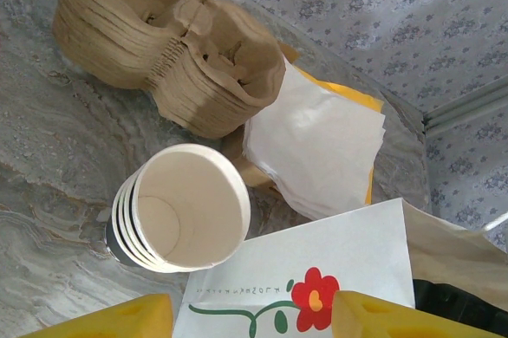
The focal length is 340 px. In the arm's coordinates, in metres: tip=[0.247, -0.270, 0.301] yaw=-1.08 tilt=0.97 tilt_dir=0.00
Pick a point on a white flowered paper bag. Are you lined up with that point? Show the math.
White flowered paper bag: pixel (252, 328)
Where the gripper would land, going straight down: (77, 311)
Gap right in the picture: about 0.095 m
Gap up in the picture: about -0.010 m
Picture right, in the arm's axes = (cos(yaw), sin(yaw)) = (cos(-1.08), sin(-1.08)) = (0.471, -0.882)
Picture up, in the arm's axes = (-sin(yaw), cos(yaw)) = (0.882, 0.471)
Move = gap right * picture right + gap up * picture up = 0.095 * (0.471, -0.882) + (-0.010) * (0.882, 0.471) = (0.036, -0.089) m
New position = tip + move = (0.247, -0.270) + (0.036, -0.089) = (0.283, -0.359) m
Distance to move = sqrt(0.036^2 + (-0.089)^2) = 0.096 m
Lined up (within 0.02 m)? 0.096 >= 0.02, so no
